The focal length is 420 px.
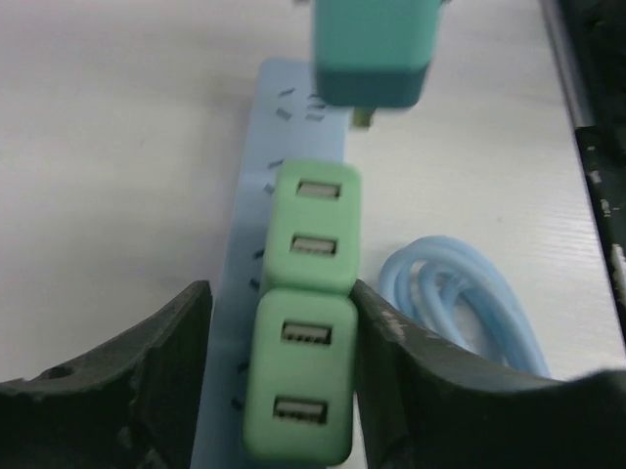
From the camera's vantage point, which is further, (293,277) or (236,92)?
(236,92)

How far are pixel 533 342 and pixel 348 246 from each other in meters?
0.11

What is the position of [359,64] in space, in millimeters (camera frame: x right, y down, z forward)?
(10, -38, 95)

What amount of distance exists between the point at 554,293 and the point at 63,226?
0.23 metres

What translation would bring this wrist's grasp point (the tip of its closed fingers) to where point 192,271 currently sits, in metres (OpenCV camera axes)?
(-0.040, -0.003, 0.031)

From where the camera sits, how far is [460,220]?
0.21 meters

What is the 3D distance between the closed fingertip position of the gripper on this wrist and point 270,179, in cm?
5.0

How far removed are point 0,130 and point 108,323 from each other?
116 mm

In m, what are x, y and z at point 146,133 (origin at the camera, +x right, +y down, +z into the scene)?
(-0.084, -0.051, 0.207)

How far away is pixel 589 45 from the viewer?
281 mm

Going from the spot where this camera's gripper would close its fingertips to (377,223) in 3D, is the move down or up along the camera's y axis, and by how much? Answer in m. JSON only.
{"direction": "up", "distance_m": 0.024}

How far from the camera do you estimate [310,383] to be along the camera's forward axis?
3.84 inches

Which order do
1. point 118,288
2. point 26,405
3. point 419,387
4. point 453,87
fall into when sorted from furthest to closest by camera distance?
point 453,87, point 118,288, point 419,387, point 26,405

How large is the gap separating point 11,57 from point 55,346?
0.16 m

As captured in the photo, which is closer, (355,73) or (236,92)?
(355,73)

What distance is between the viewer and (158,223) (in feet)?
0.61

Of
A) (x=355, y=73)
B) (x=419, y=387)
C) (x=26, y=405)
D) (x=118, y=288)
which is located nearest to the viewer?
(x=26, y=405)

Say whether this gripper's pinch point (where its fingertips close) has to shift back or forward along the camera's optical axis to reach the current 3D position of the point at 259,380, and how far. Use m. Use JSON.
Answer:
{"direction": "back", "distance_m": 0.052}

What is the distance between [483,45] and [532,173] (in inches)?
3.88

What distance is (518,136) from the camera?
24.7 centimetres

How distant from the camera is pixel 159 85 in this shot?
0.22 metres

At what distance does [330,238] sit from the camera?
114 millimetres

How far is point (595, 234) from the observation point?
224mm

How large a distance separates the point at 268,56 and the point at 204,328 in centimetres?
17.4

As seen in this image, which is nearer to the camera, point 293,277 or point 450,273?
point 293,277

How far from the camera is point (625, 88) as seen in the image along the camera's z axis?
0.874 ft

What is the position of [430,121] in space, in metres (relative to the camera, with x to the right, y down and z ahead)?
(0.065, -0.063, 0.241)
